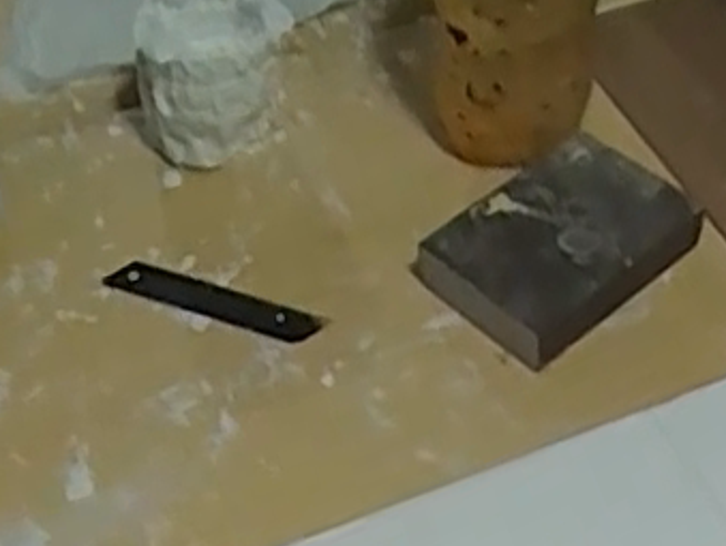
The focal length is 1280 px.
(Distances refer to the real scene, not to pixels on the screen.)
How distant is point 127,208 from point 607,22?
25.4 cm

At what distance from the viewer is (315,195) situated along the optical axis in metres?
0.567

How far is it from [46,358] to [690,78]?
1.073 ft

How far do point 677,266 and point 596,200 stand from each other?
43 millimetres

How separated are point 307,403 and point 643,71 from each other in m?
0.237

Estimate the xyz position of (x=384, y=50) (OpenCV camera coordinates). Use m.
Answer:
(0.011, -0.115, 0.653)

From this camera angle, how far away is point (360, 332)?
21.05 inches

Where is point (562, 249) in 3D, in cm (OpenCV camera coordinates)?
(8.0, -1.0, 52.3)

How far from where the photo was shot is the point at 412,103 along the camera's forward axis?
0.624 m

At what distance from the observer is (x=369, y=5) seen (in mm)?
669

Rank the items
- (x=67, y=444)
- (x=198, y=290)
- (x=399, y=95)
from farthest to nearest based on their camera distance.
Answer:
(x=399, y=95), (x=198, y=290), (x=67, y=444)

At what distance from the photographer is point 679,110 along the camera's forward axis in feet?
1.953

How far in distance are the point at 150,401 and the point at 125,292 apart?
0.066 metres

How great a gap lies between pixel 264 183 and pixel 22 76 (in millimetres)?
155

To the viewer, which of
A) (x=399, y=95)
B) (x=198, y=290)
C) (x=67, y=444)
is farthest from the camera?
(x=399, y=95)

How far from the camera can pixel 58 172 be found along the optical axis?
0.618 m

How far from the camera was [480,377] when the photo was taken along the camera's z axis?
0.521m

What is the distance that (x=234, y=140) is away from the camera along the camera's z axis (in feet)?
1.970

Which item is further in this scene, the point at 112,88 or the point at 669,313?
the point at 112,88

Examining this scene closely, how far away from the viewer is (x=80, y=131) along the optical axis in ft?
2.063

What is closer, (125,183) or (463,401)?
(463,401)

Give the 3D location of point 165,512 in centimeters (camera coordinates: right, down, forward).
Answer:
(-7.2, 8.7, 47.0)

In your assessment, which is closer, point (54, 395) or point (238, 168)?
point (54, 395)
